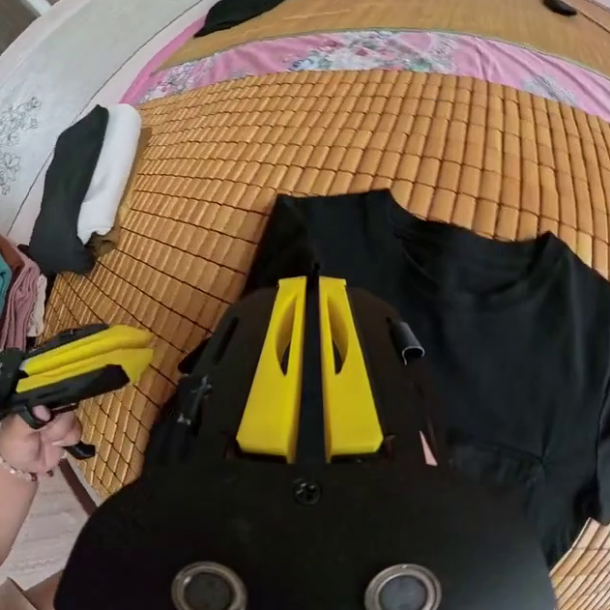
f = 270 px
Prompt: Based on this photo, what's the distance between point 128,303 and the black short sleeve located at 510,376?
[1] 50.2 cm [2] 82.8 cm
Response: [1] 50.2 cm

Prompt: What is the distance between the camera and the black short sleeve located at 510,376?
[1] 19.6 cm [2] 10.9 cm
Response: [1] 19.6 cm

Prompt: Looking at this photo, what's the depth of point 415,191?
[1] 175.1 cm [2] 27.1 cm [3] 94.0 cm [4] 50.5 cm
Response: [2] 27.1 cm

Prompt: Say which is more distant from the camera: point 279,52 or point 473,289.
[1] point 473,289 [2] point 279,52
Response: [2] point 279,52

Prompt: Let me know the depth of point 320,125.
[1] 34.5 cm [2] 51.8 cm
Response: [1] 34.5 cm

Prompt: Need depth of point 492,64 from the camera.
[1] 27.4 cm [2] 13.4 cm [3] 6.5 cm
Response: [1] 27.4 cm

